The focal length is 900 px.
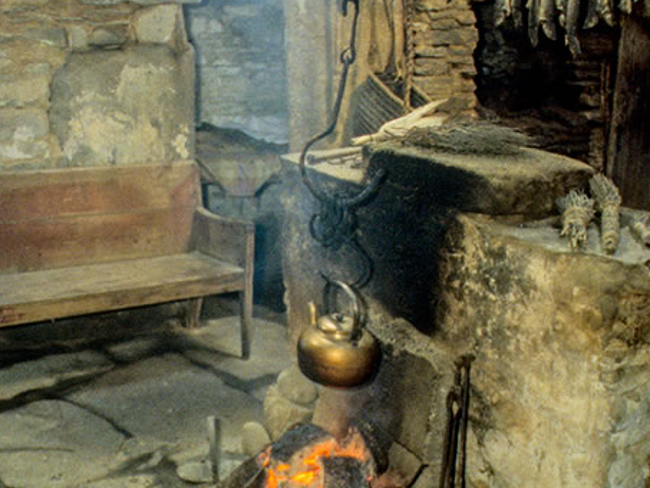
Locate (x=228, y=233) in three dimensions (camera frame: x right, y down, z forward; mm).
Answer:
(-568, -64, 5247)

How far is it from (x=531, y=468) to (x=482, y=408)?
261 millimetres

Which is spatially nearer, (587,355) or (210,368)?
(587,355)

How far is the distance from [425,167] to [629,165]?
5.03 meters

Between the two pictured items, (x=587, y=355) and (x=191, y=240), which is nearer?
(x=587, y=355)

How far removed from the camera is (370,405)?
3.71m

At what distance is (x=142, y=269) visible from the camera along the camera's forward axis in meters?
5.15

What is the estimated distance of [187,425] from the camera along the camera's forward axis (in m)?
4.31

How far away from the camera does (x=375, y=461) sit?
3.52 metres

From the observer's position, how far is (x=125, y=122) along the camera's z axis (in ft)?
18.4

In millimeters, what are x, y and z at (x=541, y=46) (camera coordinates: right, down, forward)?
(1778, -1642, 7696)

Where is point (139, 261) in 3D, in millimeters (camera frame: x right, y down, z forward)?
(-1114, 108, 5332)

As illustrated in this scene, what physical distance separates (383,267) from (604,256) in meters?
1.05

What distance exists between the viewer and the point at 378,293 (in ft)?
12.2

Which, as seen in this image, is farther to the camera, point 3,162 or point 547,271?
point 3,162

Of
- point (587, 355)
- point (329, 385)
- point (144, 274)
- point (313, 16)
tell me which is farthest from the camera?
point (313, 16)

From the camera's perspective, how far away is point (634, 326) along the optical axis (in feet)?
9.10

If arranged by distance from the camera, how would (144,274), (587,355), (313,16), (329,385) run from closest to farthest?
(587,355) < (329,385) < (144,274) < (313,16)

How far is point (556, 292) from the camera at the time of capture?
9.47ft

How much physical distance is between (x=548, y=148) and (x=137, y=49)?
3.70m

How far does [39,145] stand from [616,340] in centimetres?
374

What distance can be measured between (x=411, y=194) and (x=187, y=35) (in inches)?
115

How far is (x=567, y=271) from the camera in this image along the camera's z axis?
2.85 metres
